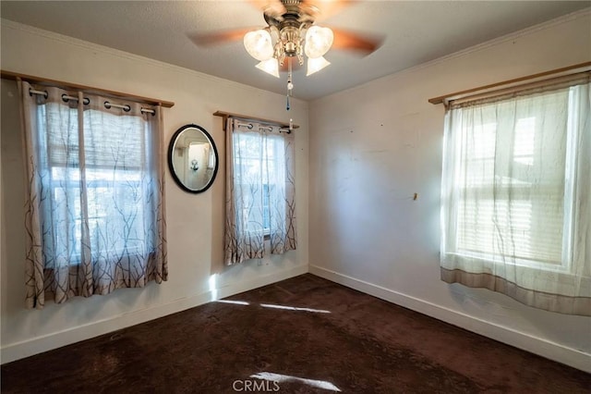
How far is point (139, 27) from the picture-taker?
1.99m

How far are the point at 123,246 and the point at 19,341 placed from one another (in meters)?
0.93

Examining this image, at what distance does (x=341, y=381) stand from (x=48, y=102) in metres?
2.95

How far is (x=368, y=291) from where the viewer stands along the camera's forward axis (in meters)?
3.16

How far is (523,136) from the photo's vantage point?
2.01 m

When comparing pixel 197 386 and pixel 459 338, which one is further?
pixel 459 338

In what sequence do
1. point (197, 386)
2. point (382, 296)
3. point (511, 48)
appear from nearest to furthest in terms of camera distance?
point (197, 386) → point (511, 48) → point (382, 296)

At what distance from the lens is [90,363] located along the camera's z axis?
1949 mm

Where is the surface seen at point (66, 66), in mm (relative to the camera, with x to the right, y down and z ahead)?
(-1865, -1066, 2143)

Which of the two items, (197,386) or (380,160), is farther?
(380,160)

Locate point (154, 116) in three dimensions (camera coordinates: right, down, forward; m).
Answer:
(-1.34, -0.76, 2.50)

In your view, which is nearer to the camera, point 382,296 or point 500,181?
point 500,181

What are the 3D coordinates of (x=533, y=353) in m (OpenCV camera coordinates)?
(1.83, 1.21, 2.03)

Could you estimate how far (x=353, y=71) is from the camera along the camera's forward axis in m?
2.76

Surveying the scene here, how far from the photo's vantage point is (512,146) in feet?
6.73

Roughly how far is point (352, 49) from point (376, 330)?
8.23 ft

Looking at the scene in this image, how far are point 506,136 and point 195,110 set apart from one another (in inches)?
113

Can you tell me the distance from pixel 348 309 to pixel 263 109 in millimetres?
2570

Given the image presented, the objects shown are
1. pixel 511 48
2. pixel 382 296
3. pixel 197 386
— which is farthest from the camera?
pixel 382 296

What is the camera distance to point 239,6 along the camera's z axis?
68.6 inches

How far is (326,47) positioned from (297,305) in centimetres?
246

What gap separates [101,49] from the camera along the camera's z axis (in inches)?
89.4

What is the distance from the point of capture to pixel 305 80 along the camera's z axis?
2994mm
